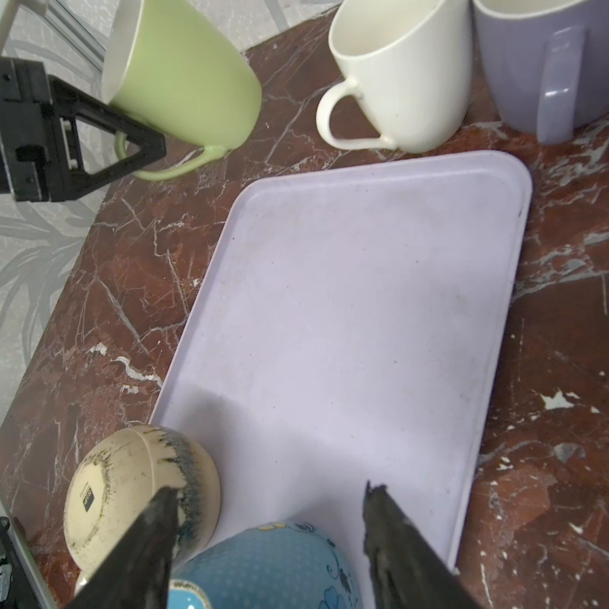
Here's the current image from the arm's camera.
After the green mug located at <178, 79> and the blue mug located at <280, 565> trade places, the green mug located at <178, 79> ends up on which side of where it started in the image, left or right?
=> right
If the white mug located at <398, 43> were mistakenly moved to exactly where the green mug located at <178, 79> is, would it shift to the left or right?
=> left
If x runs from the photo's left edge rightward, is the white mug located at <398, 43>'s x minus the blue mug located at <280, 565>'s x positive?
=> yes
